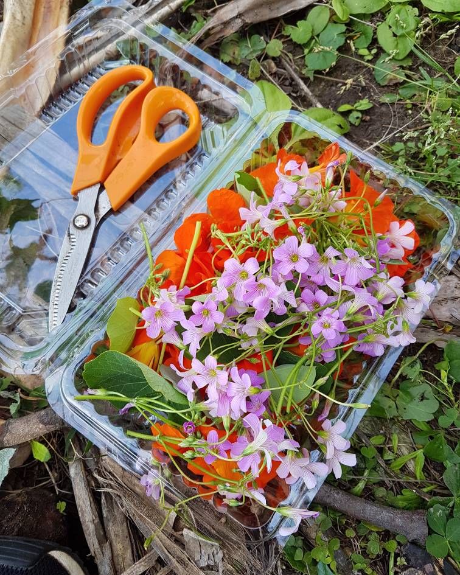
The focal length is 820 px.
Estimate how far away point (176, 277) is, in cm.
37.4
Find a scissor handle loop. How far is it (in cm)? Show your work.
Pixel: (118, 128)
Edge pixels: (75, 193), (134, 66)
Size in the image = sqrt((134 - 75)^2 + (193 - 66)^2) = 140 px
Physical size: about 7.4 cm
Distance = focal length * physical size / size in the image = 820 * 7.4 / 140 = 43.3 cm
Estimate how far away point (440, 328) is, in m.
0.46
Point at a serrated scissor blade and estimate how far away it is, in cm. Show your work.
Pixel: (73, 255)
Edge pixels: (52, 330), (94, 185)
Size in the image = sqrt((94 - 52)^2 + (330 - 185)^2) = 151 px
Physical size: about 7.8 cm
Distance = focal length * physical size / size in the image = 820 * 7.8 / 151 = 42.4 cm
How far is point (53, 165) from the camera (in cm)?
46.3
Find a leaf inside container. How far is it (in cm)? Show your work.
Pixel: (128, 378)
Edge pixels: (85, 364), (186, 397)
Size in the image = sqrt((186 - 85)^2 + (397 - 364)^2) = 106 px
Physical size: about 4.7 cm
Distance = focal length * physical size / size in the image = 820 * 4.7 / 106 = 36.4 cm
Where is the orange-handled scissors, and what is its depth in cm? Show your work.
Pixel: (115, 165)
Edge pixels: (48, 326), (152, 74)
Size in the image = sqrt((152 - 48)^2 + (326 - 74)^2) = 273 px
Physical size: about 14.4 cm
Distance = focal length * physical size / size in the image = 820 * 14.4 / 273 = 43.3 cm
